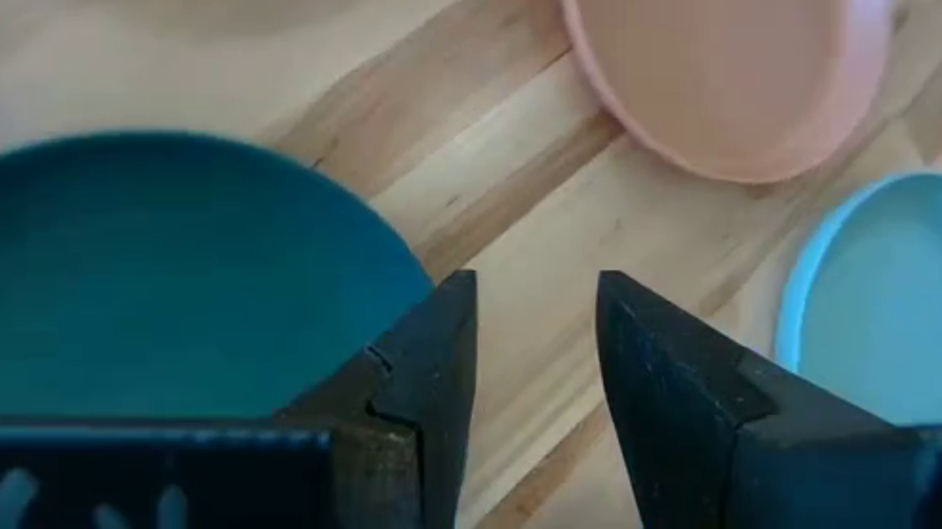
> Which side of the dark teal plate near 136,273 is the blue plate near 910,311 on in the image, left or right?
right
> The dark teal plate near 136,273 is where the blue plate near 910,311 needs to go. Does it have to move closer to the camera or farther from the camera?
closer
